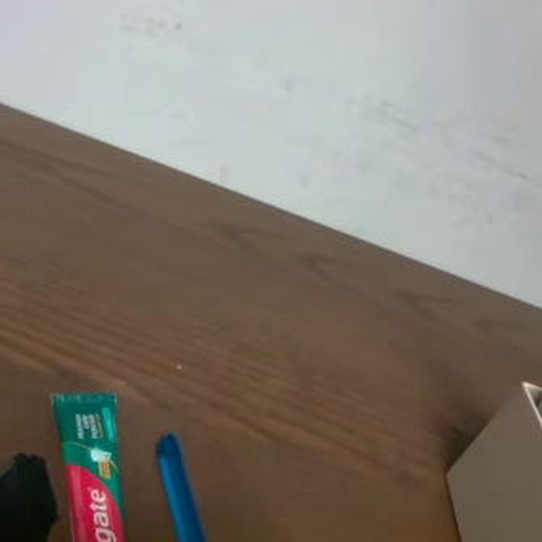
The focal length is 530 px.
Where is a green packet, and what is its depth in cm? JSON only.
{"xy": [84, 411], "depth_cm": 28.3}
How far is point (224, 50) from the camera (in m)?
0.538
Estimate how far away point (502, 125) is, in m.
0.560
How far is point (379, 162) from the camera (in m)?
0.587
